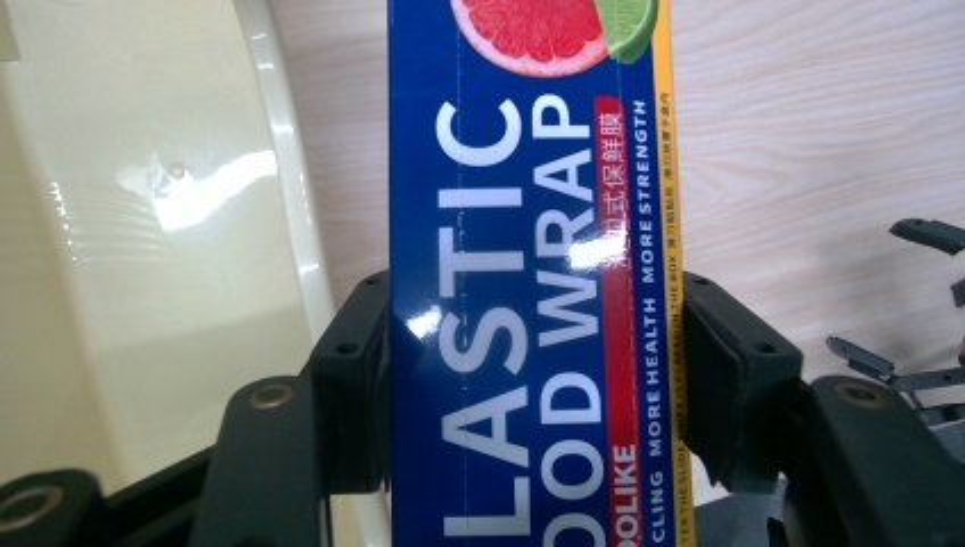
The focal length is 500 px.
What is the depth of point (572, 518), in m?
0.081
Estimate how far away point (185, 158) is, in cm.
28.8
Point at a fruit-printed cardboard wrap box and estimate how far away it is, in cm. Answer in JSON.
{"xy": [540, 461], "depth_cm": 8.2}
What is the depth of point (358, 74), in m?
0.302
